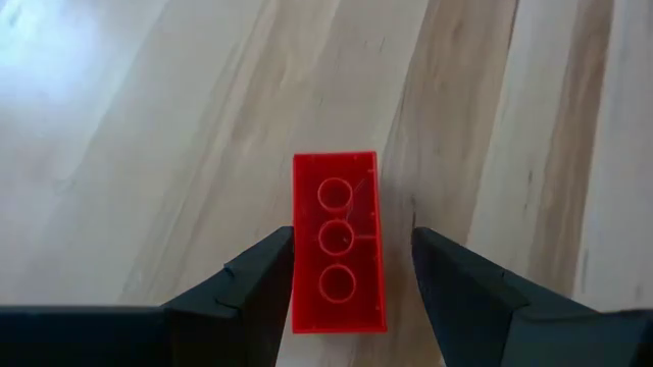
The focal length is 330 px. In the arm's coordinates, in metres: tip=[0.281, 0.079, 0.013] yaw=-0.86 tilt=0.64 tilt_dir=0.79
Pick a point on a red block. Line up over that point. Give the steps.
Red block: pixel (339, 292)
Going straight down, the gripper lands at: (358, 247)
Gap right in the image ~ -0.007 m
Gap up in the image ~ -0.016 m
Image right, in the arm's axes = (cos(yaw), sin(yaw)) = (cos(-0.86), sin(-0.86)) = (0.652, -0.758)
Image up, in the arm's axes = (-sin(yaw), cos(yaw)) = (0.758, 0.652)
Move = gap right * image right + gap up * image up = -0.007 * (0.652, -0.758) + (-0.016) * (0.758, 0.652) = (-0.017, -0.005) m
Target = tip + move = (0.281, 0.079) + (-0.017, -0.005) = (0.264, 0.074) m
Length of the move = sqrt((-0.017)**2 + (-0.005)**2) = 0.018 m
Lined up already (within 0.02 m)? 0.018 < 0.02, so yes
